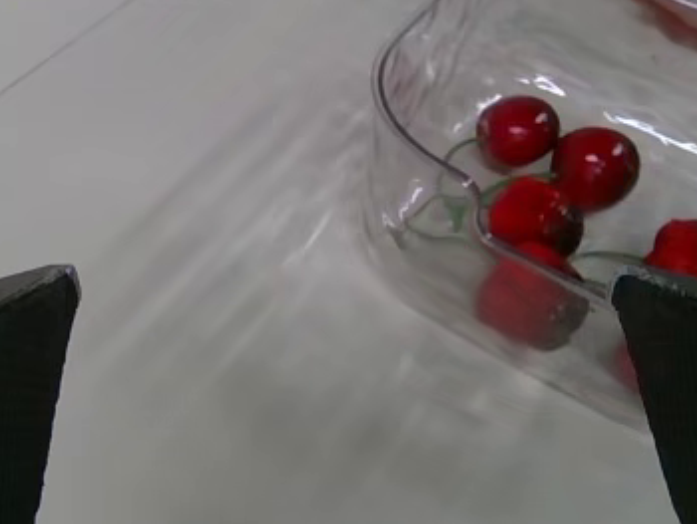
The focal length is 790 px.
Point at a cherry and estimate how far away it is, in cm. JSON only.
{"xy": [594, 162], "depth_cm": 28.1}
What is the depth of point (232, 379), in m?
0.248
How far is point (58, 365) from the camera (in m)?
0.096
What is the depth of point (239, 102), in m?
0.330
